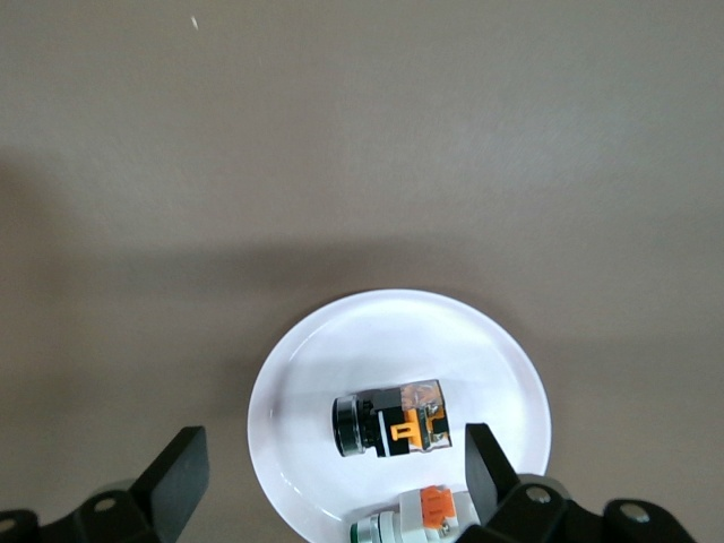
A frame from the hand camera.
Distance of the plate at pixel 339,351 from the lens? Answer: Around 27.4 cm.
I want to know how far the switch at pixel 390,424 is from the camera. Answer: I'd estimate 24.8 cm.
Where along the depth axis is pixel 135,156, counting from the camera? Answer: I'd estimate 27.1 cm.
At what distance from the camera does pixel 222,368 appear? Answer: Close to 28.8 cm.
The plate at pixel 339,351 is how far from the switch at pixel 390,424? Answer: approx 5.5 cm
please estimate depth for pixel 572,270 Answer: I'd estimate 26.3 cm.
